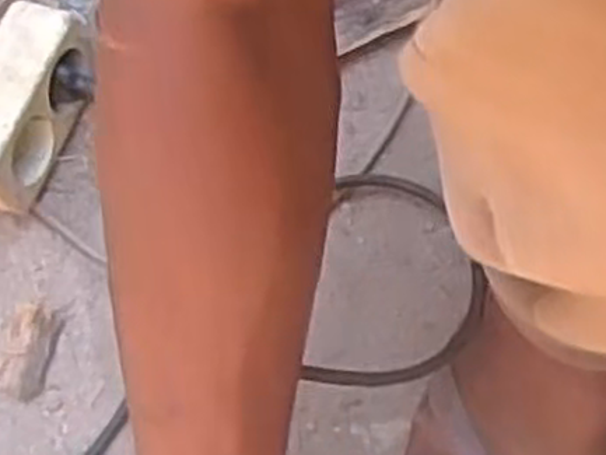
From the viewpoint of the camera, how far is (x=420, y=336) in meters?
0.547

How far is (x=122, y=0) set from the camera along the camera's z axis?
30.7 centimetres

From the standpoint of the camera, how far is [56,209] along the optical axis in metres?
0.581

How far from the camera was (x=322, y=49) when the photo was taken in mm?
341

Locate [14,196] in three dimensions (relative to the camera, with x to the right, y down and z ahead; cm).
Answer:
(-15.3, -1.6, 55.8)

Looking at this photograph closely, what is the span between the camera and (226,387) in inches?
14.08

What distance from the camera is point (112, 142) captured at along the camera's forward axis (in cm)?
33.1

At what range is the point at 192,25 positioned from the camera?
305 millimetres

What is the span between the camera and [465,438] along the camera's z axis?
19.77 inches

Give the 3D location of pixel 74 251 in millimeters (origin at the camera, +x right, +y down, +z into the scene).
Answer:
(-124, 13, 574)

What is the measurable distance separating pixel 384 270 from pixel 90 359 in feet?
0.534

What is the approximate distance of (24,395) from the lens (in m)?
0.550

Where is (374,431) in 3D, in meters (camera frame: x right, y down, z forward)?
(0.036, 0.104, 0.539)
